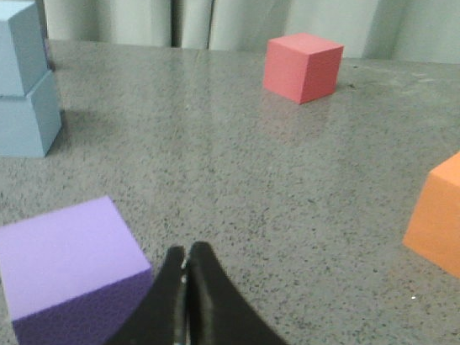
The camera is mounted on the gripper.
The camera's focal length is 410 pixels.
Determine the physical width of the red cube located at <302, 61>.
0.084 meters
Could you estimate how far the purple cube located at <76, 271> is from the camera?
0.187 meters
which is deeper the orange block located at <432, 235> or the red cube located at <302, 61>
the red cube
